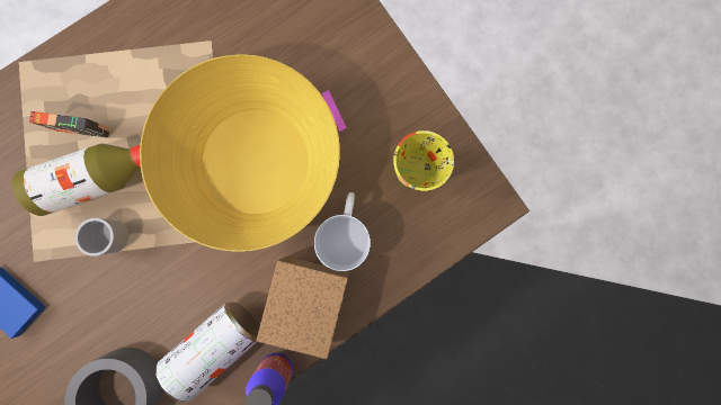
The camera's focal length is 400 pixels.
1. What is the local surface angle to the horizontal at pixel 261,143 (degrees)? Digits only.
0
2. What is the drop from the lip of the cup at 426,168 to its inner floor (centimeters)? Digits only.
7.9
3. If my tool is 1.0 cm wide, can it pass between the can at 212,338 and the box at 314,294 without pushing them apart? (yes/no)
No
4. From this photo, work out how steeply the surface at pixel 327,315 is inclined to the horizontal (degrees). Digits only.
0
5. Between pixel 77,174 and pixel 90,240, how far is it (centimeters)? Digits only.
9.8
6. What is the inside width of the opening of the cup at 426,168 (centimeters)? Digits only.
6.9
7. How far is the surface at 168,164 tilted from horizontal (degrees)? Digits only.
58
